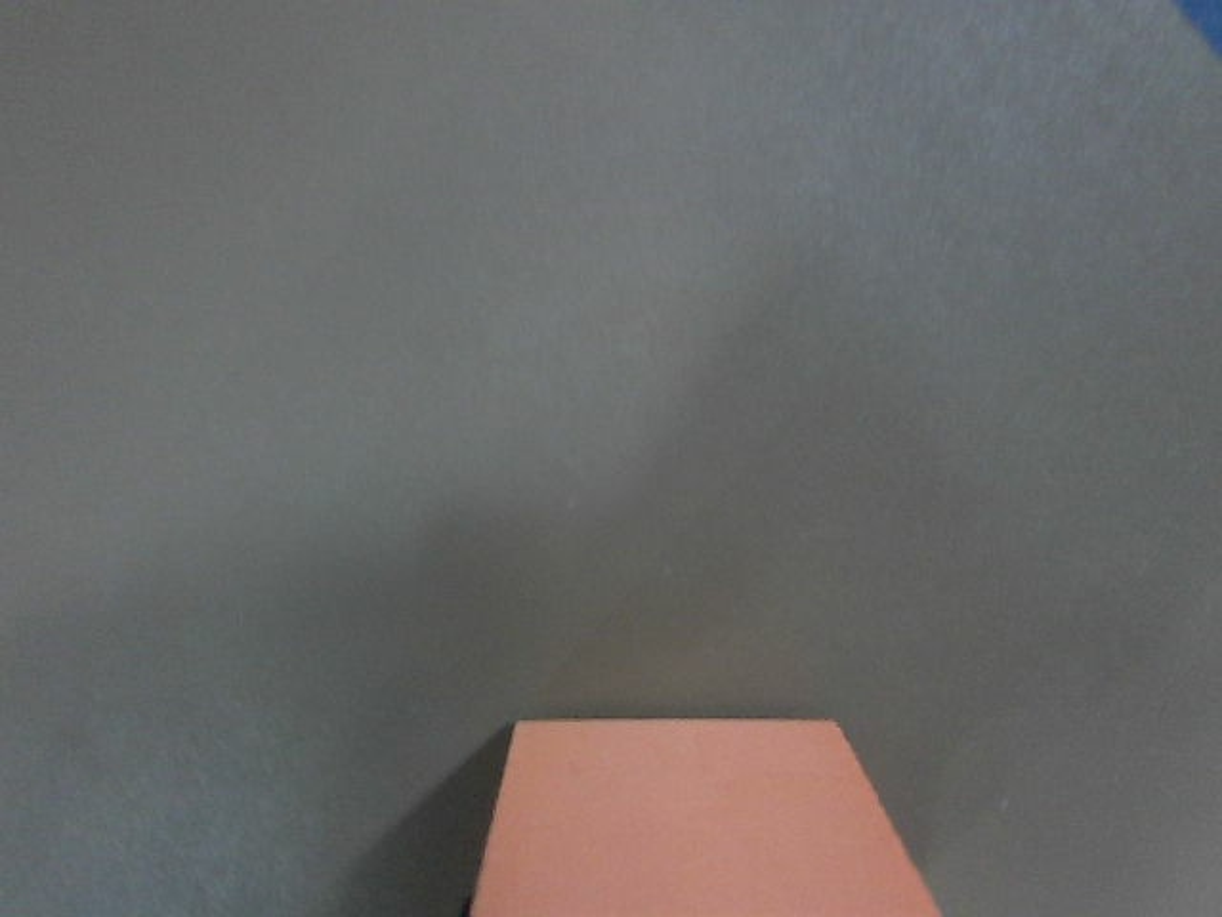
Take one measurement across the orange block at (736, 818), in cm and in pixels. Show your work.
True size ≈ 6.3 cm
Endpoints: (493, 818), (886, 818)
Apparent size = 886 - 493 = 393 px
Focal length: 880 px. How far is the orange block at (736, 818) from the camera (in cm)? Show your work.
Depth = focal length · true size / apparent size = 880 · 6.3 / 393 = 14.1 cm
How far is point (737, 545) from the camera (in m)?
0.165
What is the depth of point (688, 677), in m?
0.168
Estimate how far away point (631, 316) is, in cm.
16.2
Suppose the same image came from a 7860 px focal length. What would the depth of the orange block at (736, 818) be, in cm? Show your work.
Depth = focal length · true size / apparent size = 7860 · 6.3 / 393 = 126.0 cm
